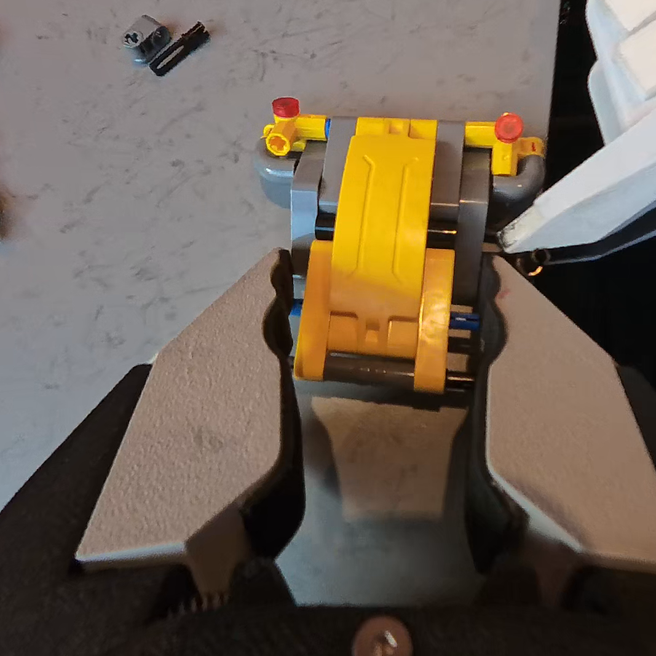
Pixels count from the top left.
Operator: What's the camera depth reading for the surface at (495, 401), in centimetres? Answer in JSON.
Robot: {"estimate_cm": 8.2}
Operator: What's the distance to the surface at (248, 214) from the camera position, in centimetres? Answer in JSON.
Robot: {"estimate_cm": 16.3}
Operator: How far apart are the surface at (248, 214) and the surface at (319, 285) in real space, point to point, in centimetres? Answer in JSON.
Robot: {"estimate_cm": 4.7}
Operator: What distance is the surface at (614, 237) from the camera at, in centimetres? Answer in JSON.
Robot: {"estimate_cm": 12.8}
Operator: Which is the more faraway one, the surface at (635, 112) or the surface at (80, 501)? Answer in JSON.
Robot: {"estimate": "surface at (635, 112)"}
Operator: What is the distance between the camera and the surface at (319, 285), in centimetres? Answer in JSON.
Robot: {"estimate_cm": 13.0}
Operator: How far into the scene is the surface at (525, 573), counting from the camera, in centimetres? Answer in JSON.
Robot: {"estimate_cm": 5.8}
Operator: Checking: how far is the surface at (635, 112) from the surface at (614, 237), in centimetres? Answer in JSON.
Robot: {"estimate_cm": 3.4}
